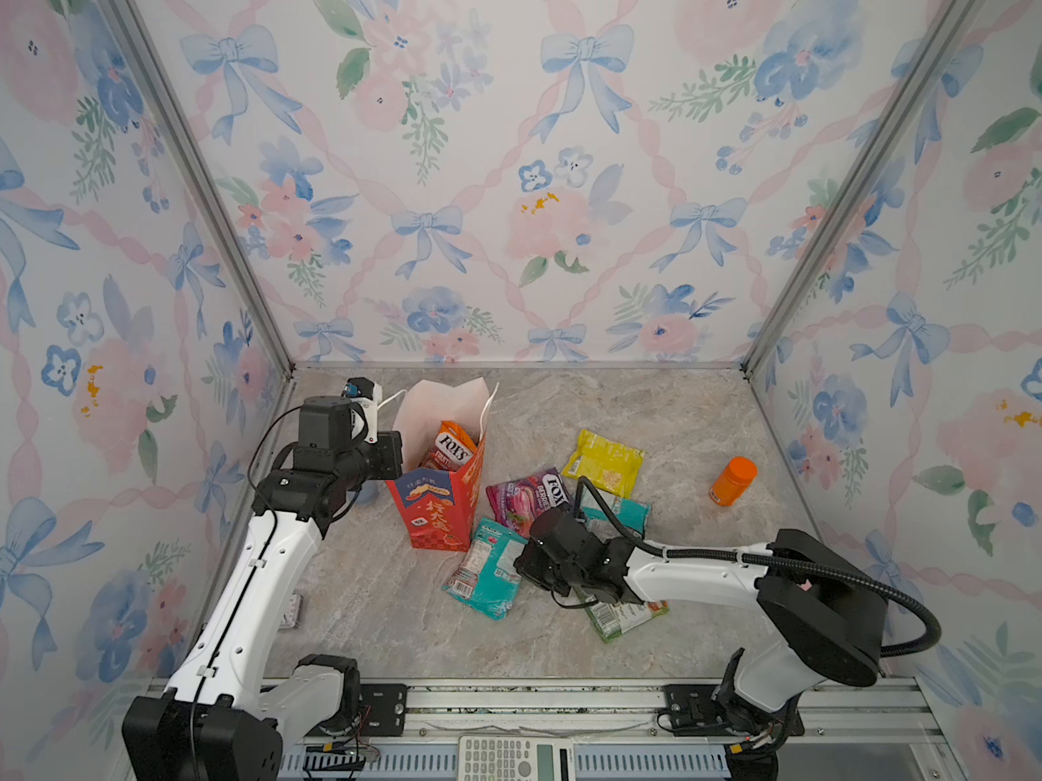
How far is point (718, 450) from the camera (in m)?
1.077
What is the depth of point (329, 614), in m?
0.851
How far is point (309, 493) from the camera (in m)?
0.525
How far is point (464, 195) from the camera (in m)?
0.941
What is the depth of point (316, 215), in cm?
96.2
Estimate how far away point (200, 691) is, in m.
0.392
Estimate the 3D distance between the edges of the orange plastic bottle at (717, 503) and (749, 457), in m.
0.109
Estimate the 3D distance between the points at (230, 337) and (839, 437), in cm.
125.7
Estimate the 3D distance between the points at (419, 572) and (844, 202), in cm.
105.1
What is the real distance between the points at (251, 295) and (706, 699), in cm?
115.7
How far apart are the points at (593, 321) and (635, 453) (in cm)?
34.0
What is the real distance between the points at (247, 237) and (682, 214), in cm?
87.9
